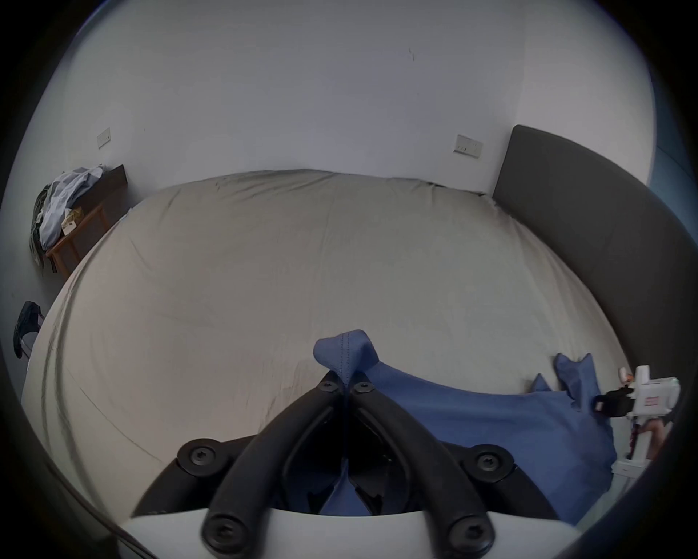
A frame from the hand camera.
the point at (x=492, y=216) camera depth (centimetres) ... 75.8
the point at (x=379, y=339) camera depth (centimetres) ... 29.0
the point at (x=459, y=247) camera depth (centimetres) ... 50.4
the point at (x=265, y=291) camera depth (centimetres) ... 33.5
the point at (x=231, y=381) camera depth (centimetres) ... 21.8
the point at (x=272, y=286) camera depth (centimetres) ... 34.3
